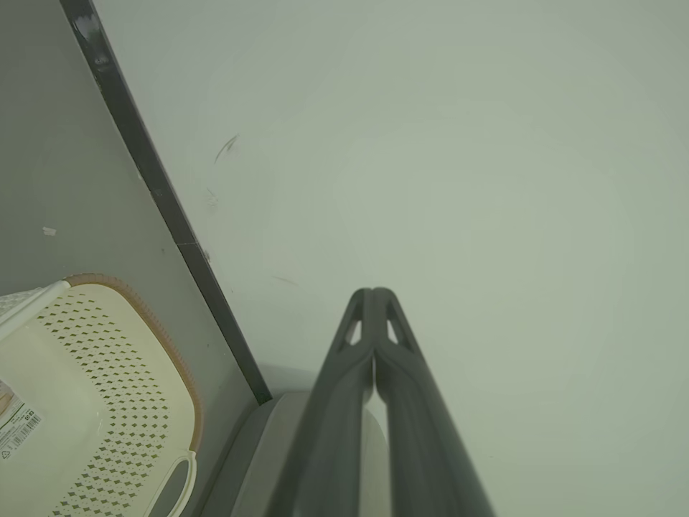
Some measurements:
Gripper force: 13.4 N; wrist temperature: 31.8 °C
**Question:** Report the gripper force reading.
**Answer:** The gripper force reading is 13.4 N.

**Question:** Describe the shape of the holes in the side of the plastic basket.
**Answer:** The holes are small and diamond-like.

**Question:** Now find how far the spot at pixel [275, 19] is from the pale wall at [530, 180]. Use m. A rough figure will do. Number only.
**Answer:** 0.39

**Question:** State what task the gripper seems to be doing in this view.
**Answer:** Unclear; the closed gripper holds nothing visible.

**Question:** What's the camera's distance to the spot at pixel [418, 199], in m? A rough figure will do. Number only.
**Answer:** 0.52

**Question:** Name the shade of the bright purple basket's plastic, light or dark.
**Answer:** Light, but the basket is cream, not purple.

